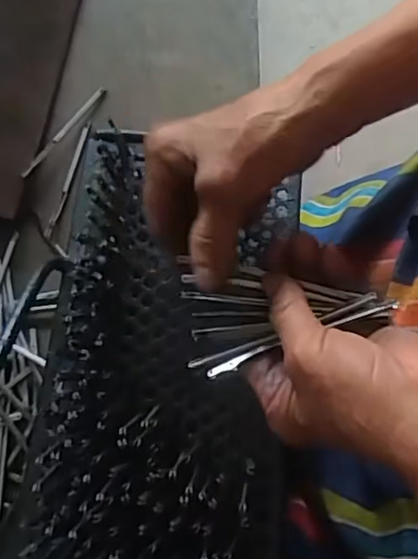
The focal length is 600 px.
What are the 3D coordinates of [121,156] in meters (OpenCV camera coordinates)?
(-0.059, -0.083, 0.405)

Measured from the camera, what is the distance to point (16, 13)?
509 mm

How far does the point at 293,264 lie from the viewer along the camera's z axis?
328 millimetres

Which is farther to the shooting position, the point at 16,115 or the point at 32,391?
the point at 16,115

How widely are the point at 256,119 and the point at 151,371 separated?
0.170m

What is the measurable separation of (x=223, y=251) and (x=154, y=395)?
11.0 centimetres

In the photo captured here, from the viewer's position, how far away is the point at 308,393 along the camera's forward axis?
284 millimetres

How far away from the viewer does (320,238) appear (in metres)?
0.495

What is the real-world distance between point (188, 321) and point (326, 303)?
94 mm

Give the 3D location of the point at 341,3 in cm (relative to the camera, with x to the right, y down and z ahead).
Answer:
(25.0, -51.7, 107.8)

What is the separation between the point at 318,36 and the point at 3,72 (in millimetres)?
741

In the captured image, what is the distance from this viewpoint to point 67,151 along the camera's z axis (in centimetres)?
49.0

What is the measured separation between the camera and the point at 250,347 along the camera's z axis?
0.331m

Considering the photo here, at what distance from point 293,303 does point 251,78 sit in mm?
265

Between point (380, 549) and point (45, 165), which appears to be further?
point (45, 165)

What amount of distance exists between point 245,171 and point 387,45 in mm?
95

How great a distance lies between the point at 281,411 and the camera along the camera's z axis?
308mm

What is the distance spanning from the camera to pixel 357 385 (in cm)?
26.8

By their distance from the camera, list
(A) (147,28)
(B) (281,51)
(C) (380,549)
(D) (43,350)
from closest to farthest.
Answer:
(C) (380,549), (D) (43,350), (A) (147,28), (B) (281,51)

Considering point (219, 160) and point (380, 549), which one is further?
point (380, 549)

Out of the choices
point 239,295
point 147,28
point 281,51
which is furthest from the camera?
point 281,51

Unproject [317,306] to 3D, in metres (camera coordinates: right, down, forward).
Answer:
(0.059, 0.014, 0.331)

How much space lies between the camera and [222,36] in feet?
1.668
